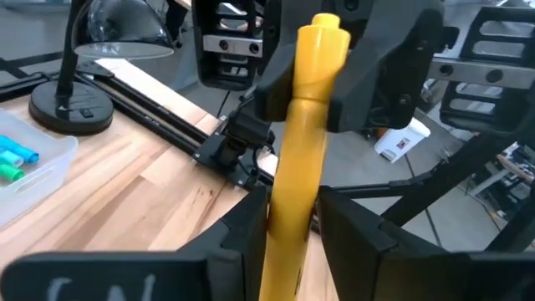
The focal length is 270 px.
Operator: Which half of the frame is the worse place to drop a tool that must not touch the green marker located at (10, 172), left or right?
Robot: Left.
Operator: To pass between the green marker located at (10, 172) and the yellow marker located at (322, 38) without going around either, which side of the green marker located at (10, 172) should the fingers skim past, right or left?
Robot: Right.
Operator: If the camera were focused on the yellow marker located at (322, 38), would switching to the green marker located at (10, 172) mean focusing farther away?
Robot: Yes.
